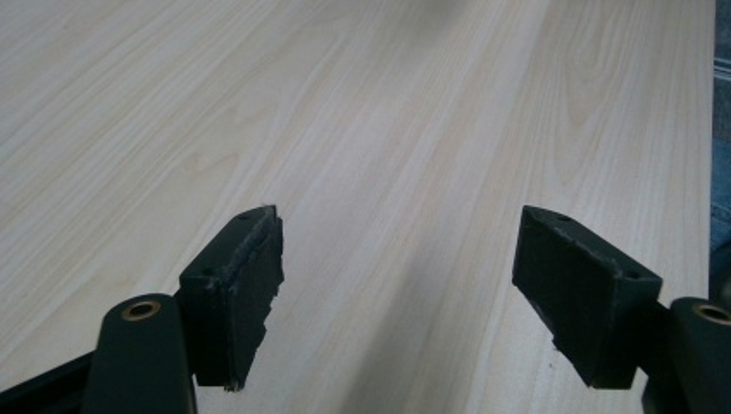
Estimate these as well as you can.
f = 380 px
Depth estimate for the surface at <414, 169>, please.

about 7.9in

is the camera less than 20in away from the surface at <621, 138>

yes

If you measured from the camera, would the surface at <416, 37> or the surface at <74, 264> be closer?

the surface at <74, 264>

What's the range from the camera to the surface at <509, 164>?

about 7.9in

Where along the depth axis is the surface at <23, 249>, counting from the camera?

about 7.2in

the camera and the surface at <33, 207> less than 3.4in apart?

no

